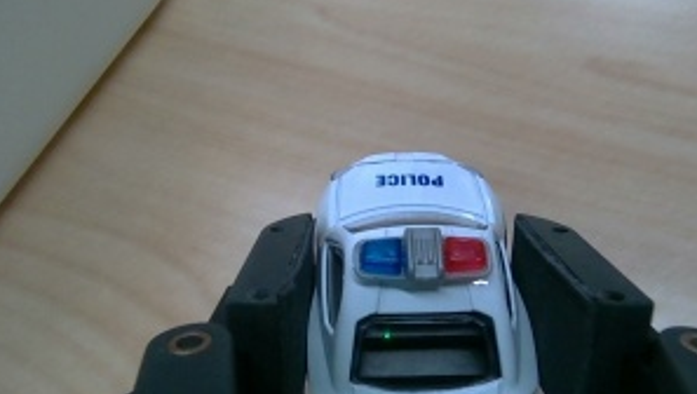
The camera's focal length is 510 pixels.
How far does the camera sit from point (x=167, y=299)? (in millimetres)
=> 141 millimetres.
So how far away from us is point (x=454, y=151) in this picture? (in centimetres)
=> 14.6 centimetres.
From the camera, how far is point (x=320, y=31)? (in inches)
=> 7.0 inches.
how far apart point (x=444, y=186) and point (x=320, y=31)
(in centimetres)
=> 10.5 centimetres.
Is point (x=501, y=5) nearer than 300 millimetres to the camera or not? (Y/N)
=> Y.
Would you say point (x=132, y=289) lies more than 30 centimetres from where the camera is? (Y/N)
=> N.
